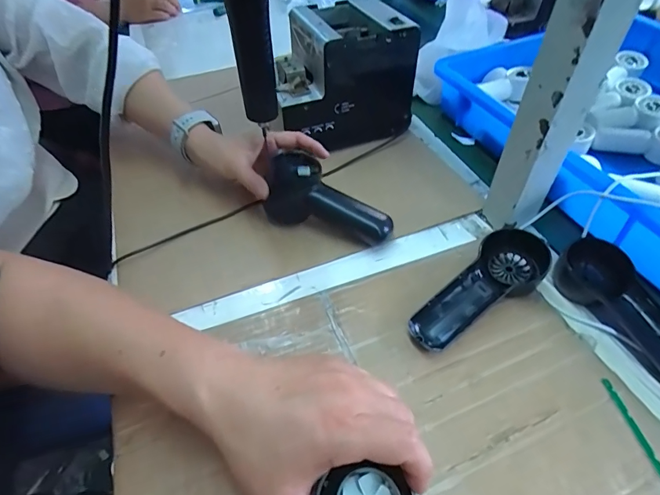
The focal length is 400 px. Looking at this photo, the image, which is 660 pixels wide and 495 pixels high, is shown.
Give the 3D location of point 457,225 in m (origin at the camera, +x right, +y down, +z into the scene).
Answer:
(0.144, -0.025, 0.454)

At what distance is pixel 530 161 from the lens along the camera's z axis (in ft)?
1.231

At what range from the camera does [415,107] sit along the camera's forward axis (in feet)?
2.147

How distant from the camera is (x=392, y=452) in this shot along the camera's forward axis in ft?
0.749

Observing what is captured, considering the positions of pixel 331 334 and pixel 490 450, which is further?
pixel 331 334

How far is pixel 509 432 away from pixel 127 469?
283 mm

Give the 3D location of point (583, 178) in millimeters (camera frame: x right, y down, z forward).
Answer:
(292, -80, 460)

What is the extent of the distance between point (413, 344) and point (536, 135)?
21.6cm

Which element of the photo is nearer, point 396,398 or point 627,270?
point 396,398

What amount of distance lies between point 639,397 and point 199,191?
48.9 cm

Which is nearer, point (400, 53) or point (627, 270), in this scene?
point (627, 270)

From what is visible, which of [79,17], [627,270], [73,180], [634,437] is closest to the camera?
[634,437]

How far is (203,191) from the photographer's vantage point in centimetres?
50.3

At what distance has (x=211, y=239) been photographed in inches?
18.10

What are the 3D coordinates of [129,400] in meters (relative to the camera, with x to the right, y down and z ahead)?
(-0.159, 0.122, 0.319)

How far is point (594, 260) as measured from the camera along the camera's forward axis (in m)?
0.395

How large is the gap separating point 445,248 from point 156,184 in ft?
1.192

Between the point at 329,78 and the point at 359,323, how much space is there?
0.297 m

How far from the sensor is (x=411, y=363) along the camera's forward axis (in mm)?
339

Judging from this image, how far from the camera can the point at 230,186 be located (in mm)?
503

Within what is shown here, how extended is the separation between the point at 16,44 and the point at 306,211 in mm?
411

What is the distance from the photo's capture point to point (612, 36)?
0.976 ft

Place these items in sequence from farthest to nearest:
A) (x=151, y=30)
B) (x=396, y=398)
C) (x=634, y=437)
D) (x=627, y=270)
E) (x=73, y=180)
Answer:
(x=151, y=30) > (x=73, y=180) > (x=627, y=270) > (x=634, y=437) > (x=396, y=398)
